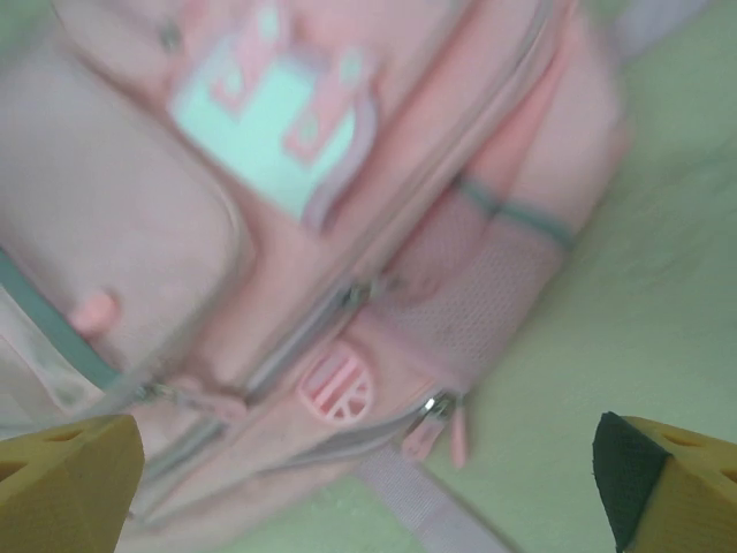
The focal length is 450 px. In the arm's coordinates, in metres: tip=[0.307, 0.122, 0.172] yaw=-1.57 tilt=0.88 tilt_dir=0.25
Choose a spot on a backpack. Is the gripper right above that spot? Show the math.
Backpack: at (336, 192)
Where the gripper would land: (462, 453)
Error right in the picture ≈ -0.034 m
Error up in the picture ≈ 0.104 m
Picture right, in the arm's axes = (cos(yaw), sin(yaw)) = (cos(-1.57), sin(-1.57)) = (0.001, -1.000)
Picture up, in the arm's axes = (-sin(yaw), cos(yaw)) = (1.000, 0.001)
Move = error right × picture right + error up × picture up = -0.034 × (0.001, -1.000) + 0.104 × (1.000, 0.001) = (0.104, 0.034) m
Goal = tip + move = (0.307, 0.122) + (0.104, 0.034) = (0.411, 0.156) m
Distance to move = √(0.104² + 0.034²) = 0.109 m
Lined up (within 0.02 m)? 0.109 ≥ 0.02, so no
